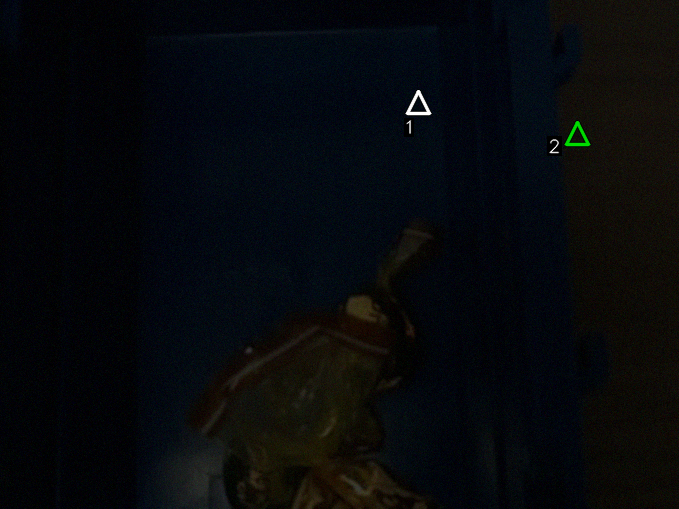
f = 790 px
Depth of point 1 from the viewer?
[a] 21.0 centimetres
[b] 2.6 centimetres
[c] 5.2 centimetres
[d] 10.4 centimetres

[a] 21.0 centimetres

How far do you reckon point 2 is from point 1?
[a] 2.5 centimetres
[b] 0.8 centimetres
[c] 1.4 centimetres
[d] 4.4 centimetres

[d] 4.4 centimetres

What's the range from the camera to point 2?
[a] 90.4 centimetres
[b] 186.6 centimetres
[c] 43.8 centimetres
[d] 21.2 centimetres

[d] 21.2 centimetres

